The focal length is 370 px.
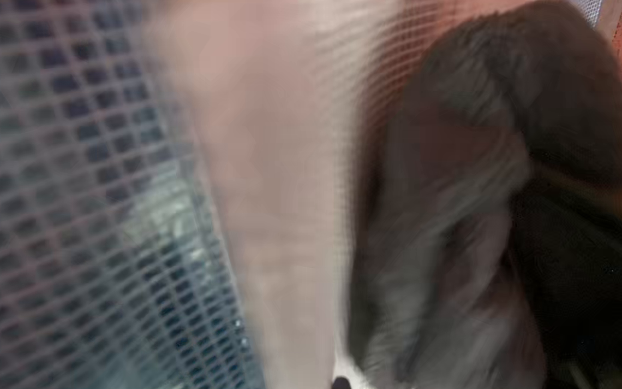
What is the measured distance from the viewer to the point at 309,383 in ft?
0.381

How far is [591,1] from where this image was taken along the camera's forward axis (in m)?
0.262

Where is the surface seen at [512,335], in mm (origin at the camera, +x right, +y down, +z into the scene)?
(54, 35, 96)

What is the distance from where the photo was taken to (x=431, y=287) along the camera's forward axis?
3.83 inches

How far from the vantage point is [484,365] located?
3.77 inches

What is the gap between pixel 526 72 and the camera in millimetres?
93

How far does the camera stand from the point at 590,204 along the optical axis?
90 mm

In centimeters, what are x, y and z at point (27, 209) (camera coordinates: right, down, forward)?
(-3.6, 0.2, 4.8)

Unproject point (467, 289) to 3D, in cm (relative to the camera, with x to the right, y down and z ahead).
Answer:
(4.0, 2.3, 9.2)

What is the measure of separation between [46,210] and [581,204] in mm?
113

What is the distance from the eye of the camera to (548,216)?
100 millimetres

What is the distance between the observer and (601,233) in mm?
88

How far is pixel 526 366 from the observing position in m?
0.098
